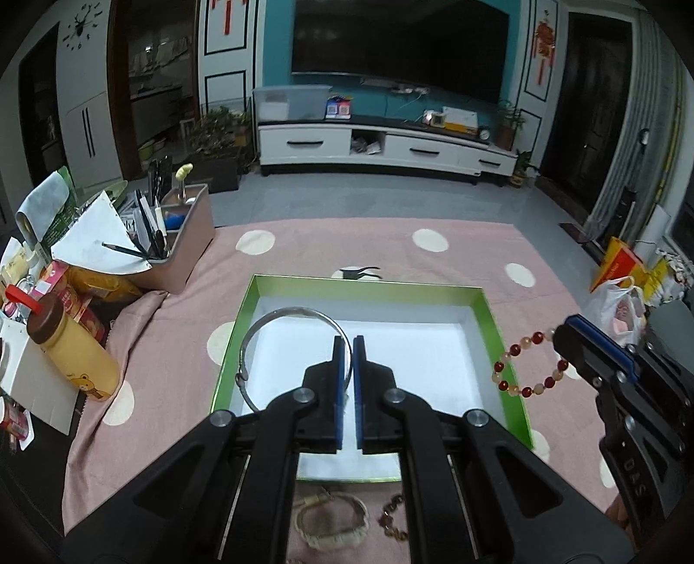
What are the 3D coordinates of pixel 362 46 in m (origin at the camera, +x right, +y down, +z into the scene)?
(0.111, -1.594, 1.346)

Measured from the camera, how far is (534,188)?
2.26 m

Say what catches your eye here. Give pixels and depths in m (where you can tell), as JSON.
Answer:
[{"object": "thin silver bangle", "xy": [277, 316]}, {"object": "cream woven bracelet", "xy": [331, 521]}, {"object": "yellow bottle", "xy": [73, 347]}, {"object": "tan organiser", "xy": [190, 242], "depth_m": 0.371}, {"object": "open green box", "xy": [483, 325], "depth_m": 0.285}]

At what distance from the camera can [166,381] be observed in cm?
24.8

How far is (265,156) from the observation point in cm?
160.2

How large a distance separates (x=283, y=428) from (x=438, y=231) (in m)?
0.52

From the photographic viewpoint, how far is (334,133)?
1.56 meters

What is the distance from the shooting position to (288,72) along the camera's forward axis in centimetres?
146.5

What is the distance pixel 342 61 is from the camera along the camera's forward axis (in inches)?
55.96

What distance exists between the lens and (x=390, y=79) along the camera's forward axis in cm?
154.0

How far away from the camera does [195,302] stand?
342 millimetres

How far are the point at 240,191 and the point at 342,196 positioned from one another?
65.8 centimetres

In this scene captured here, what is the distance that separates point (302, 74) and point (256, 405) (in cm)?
201.9

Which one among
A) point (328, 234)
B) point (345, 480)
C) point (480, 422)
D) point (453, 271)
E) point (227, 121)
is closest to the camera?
point (480, 422)

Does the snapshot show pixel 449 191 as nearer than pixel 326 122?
No

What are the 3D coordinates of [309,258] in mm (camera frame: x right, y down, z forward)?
(-61, -27, 431)

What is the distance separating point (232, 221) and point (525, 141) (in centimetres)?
264.3
